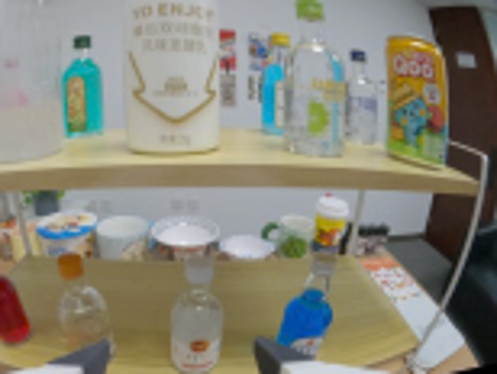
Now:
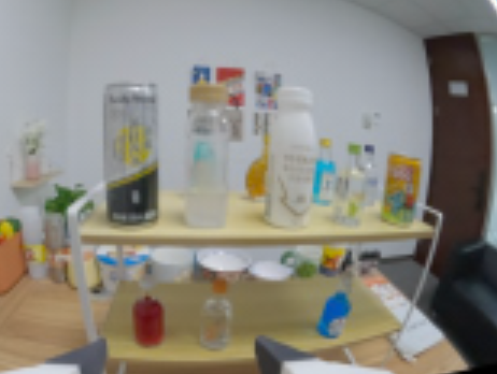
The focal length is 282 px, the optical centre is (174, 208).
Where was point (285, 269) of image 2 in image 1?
[266, 244]
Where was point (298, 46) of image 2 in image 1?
[294, 8]
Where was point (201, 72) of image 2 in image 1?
hidden
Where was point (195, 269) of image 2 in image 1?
[149, 243]
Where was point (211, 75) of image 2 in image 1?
hidden
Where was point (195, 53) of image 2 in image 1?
hidden
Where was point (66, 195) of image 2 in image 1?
hidden
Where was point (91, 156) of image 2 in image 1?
hidden
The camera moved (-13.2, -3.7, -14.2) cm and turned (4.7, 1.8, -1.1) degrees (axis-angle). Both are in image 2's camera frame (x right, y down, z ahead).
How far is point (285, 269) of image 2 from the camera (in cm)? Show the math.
Same point in image 1: (266, 244)
Lens distortion: too large to triangulate
Depth ≈ 77.3 cm
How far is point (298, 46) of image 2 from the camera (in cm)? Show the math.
Same point in image 1: (294, 8)
Lens distortion: too large to triangulate
Depth ≈ 181.3 cm
